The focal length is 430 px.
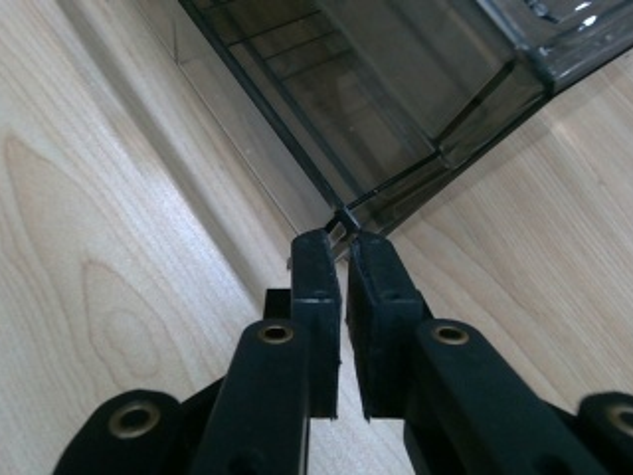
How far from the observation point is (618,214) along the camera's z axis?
20.8 centimetres

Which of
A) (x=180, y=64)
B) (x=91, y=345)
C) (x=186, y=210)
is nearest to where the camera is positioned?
(x=91, y=345)

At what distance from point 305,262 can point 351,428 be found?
3.33 inches

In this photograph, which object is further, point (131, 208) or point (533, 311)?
point (533, 311)

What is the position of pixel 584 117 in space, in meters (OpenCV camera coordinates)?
(0.139, -0.062, 0.226)

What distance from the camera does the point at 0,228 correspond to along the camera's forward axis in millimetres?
141

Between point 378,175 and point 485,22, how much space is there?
0.360 ft

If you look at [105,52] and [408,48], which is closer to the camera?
[408,48]

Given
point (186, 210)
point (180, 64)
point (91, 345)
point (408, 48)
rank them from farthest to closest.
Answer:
point (180, 64) > point (186, 210) > point (91, 345) > point (408, 48)

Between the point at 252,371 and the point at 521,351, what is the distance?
14.5 centimetres

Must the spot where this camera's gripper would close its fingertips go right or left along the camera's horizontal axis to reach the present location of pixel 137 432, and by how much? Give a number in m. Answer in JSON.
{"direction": "left", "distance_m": 0.027}

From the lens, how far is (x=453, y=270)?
177mm

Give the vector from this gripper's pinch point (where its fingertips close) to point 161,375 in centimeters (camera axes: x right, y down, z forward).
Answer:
(-5.6, 3.8, 2.6)

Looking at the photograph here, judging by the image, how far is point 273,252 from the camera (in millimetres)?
161

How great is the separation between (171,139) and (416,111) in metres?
0.105

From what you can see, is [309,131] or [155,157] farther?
[309,131]

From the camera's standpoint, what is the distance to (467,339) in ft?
0.226

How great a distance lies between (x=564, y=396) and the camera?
0.558 ft

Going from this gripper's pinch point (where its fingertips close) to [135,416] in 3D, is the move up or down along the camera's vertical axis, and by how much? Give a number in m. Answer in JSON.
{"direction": "down", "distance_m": 0.017}

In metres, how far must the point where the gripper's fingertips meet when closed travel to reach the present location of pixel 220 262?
0.059

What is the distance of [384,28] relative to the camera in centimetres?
9.5

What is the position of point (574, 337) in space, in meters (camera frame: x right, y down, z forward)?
(0.106, 0.041, 0.180)

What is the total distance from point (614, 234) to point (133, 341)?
8.36 inches

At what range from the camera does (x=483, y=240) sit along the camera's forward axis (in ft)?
0.609

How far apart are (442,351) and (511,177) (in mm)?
159

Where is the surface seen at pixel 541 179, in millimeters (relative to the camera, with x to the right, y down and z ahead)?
(105, -27, 205)

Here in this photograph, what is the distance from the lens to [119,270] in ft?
0.479
